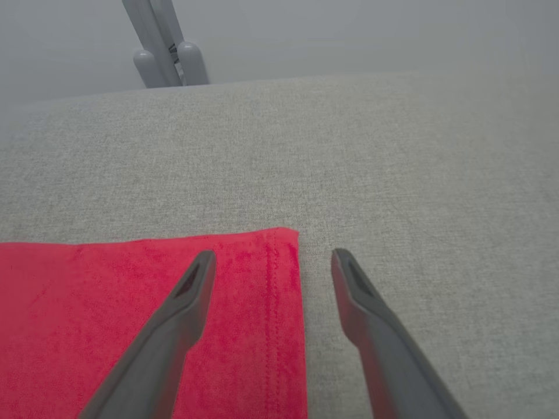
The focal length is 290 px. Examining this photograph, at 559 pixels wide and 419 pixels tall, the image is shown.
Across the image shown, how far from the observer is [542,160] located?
7.25 inches

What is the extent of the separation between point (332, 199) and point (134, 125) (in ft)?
0.534

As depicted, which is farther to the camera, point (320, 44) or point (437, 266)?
point (320, 44)

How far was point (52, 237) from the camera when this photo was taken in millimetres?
166

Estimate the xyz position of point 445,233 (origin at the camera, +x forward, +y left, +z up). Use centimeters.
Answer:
(15.7, -9.0, -1.3)

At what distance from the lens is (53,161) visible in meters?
0.205

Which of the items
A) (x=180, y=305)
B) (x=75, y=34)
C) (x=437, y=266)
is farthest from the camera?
(x=75, y=34)

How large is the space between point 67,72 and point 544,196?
0.698 metres

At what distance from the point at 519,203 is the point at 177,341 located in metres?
0.193

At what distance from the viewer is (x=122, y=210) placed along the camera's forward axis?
0.573 feet

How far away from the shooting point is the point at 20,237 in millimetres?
167

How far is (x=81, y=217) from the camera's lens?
173 millimetres

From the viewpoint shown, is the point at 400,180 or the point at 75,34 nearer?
the point at 400,180

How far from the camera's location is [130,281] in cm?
14.6

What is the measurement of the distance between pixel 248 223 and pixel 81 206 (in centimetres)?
10.9

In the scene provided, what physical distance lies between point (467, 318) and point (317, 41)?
0.502 m

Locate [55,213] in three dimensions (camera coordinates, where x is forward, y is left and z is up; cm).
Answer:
(17.7, 14.3, -0.2)

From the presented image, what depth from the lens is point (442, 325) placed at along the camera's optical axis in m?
0.131

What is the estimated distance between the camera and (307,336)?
13.0cm

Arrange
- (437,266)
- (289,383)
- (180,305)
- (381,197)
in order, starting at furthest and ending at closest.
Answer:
(381,197)
(437,266)
(289,383)
(180,305)

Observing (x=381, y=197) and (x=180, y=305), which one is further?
(x=381, y=197)

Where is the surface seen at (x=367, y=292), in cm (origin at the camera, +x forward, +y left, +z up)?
(8.5, -2.6, -2.5)

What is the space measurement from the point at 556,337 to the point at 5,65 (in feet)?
2.634
